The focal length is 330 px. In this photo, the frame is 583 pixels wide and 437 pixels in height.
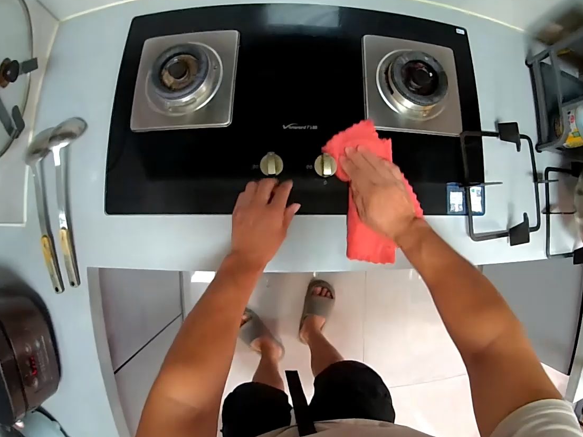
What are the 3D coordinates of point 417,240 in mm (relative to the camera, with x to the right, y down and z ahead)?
(190, 34, 464)

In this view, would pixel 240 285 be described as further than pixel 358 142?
No

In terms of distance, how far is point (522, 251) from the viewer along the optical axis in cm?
57.7

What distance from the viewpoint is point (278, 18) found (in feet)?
2.372

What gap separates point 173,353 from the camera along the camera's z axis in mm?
317

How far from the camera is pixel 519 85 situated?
572 millimetres

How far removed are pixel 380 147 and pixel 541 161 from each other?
1.353 ft

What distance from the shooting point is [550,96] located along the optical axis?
536 millimetres

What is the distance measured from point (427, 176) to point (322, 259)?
28.32 inches

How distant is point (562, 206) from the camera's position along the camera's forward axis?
576mm

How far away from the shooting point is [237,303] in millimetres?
404

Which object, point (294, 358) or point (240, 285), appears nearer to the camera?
point (240, 285)

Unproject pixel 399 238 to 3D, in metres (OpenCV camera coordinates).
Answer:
(0.172, 0.033, 0.497)

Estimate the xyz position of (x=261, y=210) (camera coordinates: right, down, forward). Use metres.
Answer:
(-0.045, -0.012, 0.488)

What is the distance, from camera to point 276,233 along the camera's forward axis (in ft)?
1.609

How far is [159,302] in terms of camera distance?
116.6cm

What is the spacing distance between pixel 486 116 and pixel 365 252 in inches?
15.43

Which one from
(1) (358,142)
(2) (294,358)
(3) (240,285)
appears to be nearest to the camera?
(3) (240,285)

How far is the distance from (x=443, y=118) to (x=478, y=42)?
0.772 ft

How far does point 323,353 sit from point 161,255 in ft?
2.434

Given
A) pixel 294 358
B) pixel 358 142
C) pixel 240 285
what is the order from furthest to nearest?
pixel 294 358 → pixel 358 142 → pixel 240 285

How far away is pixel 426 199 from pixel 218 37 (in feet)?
1.658
